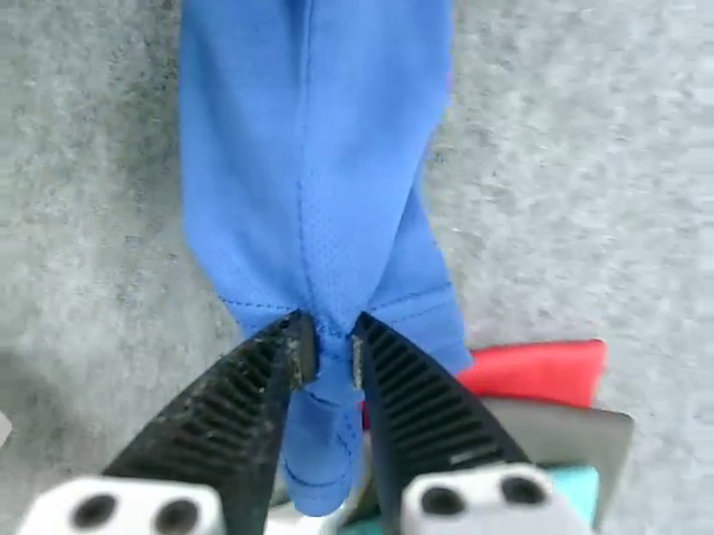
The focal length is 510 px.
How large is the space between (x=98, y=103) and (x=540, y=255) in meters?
0.192

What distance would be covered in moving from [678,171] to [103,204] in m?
0.245

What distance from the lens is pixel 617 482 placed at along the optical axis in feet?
0.837

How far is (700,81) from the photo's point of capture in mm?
215

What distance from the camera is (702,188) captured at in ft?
0.775

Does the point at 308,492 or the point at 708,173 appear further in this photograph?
the point at 708,173

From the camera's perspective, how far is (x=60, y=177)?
0.604ft

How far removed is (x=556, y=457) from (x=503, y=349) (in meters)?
0.055

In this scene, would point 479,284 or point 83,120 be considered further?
point 479,284

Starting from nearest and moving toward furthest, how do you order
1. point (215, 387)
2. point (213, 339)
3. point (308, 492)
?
point (215, 387) → point (308, 492) → point (213, 339)

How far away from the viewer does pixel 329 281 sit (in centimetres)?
14.3

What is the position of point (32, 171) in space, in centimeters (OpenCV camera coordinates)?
(-11.3, -3.2, 18.1)

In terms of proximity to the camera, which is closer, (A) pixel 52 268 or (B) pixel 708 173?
(A) pixel 52 268

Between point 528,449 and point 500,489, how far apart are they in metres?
0.176

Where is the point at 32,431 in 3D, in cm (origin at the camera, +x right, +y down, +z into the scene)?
(-13.8, 7.4, 22.1)

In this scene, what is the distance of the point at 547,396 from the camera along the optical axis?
0.252 metres

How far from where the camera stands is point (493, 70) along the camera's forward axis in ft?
0.647

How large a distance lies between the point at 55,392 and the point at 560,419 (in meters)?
0.227

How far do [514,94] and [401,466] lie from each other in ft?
0.539

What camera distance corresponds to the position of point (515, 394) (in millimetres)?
247

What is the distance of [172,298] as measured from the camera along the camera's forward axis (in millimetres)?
210

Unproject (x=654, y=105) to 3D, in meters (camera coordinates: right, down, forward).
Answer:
(0.129, -0.066, 0.215)

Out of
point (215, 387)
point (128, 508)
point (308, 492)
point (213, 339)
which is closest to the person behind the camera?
point (128, 508)
